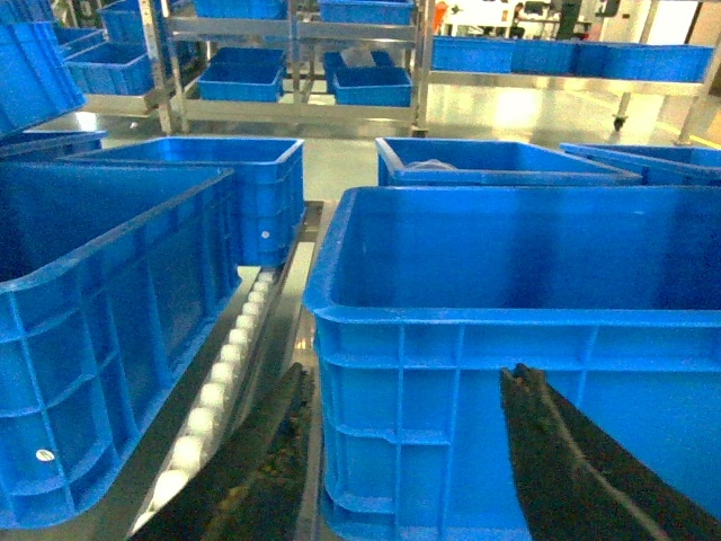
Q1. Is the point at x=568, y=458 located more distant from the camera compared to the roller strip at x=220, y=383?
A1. no

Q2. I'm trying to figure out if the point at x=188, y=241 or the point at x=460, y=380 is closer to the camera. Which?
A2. the point at x=460, y=380

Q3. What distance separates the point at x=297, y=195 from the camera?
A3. 37.7 in

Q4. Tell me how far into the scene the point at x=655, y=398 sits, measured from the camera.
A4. 9.4 in

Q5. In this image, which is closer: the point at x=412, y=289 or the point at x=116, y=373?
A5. the point at x=116, y=373

